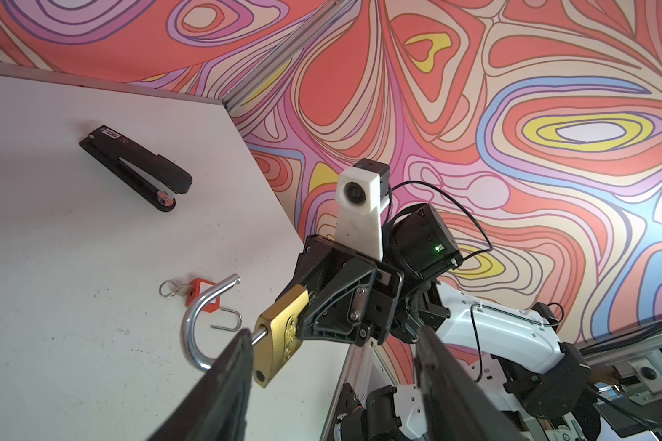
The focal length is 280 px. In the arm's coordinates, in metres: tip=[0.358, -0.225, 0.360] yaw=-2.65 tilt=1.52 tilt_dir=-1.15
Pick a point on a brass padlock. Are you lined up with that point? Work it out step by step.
Brass padlock: pixel (280, 343)
Going straight down, the gripper lands: below the picture
Gap right in the picture ≈ 0.044 m
Gap up in the picture ≈ 0.048 m
Picture right, in the arm's axes = (cos(yaw), sin(yaw)) = (cos(-2.65), sin(-2.65)) = (-0.882, -0.472)
Picture up, in the arm's axes = (-sin(yaw), cos(yaw)) = (0.472, -0.882)
Move = gap right × picture right + gap up × picture up = 0.044 × (-0.882, -0.472) + 0.048 × (0.472, -0.882) = (-0.016, -0.063) m
Goal = tip + move = (0.358, -0.225) + (-0.016, -0.063) = (0.342, -0.288) m
Length of the move = √((-0.016)² + (-0.063)²) = 0.065 m
Lined up (within 0.02 m)? 0.065 ≥ 0.02, so no
